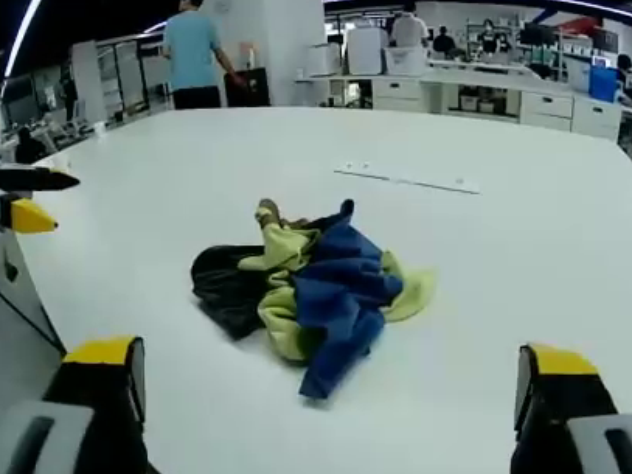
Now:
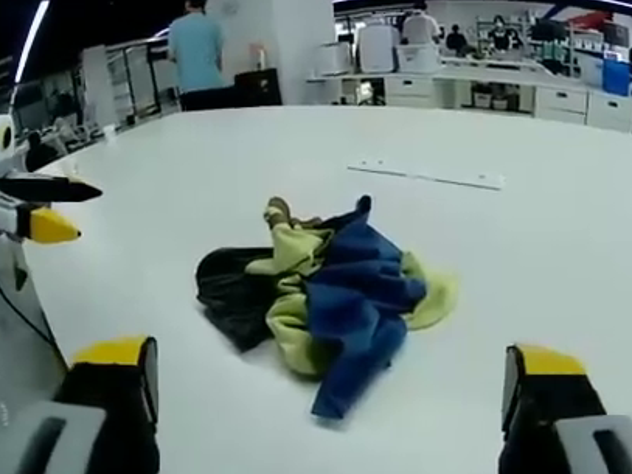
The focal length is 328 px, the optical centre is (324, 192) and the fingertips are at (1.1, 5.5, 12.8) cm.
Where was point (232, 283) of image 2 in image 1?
[225, 278]
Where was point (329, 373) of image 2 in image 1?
[315, 358]
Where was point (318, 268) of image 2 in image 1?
[305, 264]
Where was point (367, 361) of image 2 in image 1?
[348, 348]
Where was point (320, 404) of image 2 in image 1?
[308, 386]
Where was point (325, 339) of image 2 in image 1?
[312, 327]
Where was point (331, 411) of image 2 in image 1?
[318, 391]
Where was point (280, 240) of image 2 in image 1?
[270, 238]
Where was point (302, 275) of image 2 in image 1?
[290, 271]
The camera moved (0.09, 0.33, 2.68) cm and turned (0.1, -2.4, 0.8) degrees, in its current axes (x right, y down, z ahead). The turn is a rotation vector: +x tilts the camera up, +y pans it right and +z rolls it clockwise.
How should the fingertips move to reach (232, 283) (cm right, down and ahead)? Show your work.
In image 1: (225, 278)
Lens distortion: small
With the camera's turn undone = (225, 278) rotated by (-0.1, 2.4, -0.8) degrees = (241, 279)
Disparity in x = 241 - 232 = 9 px, too small to triangulate
Depth by eye: about 31.2 cm
Right of the camera: about -9.3 cm
Down from the camera: about 9.2 cm
From the fingertips = (right, down, depth) - fingertips = (-9.3, 9.2, 31.2) - (1.1, 5.5, 12.8) = (-10.4, 3.7, 18.4) cm
Between the fingers? no
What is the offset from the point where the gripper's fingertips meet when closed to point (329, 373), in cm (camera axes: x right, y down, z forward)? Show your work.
In image 1: (315, 358)
Lens distortion: too large to triangulate
Depth by eye: about 20.5 cm
Right of the camera: about 0.4 cm
Down from the camera: about 12.7 cm
From the fingertips = (right, down, depth) - fingertips = (0.4, 12.7, 20.5) - (1.1, 5.5, 12.8) = (-0.7, 7.2, 7.7) cm
Between the fingers? no
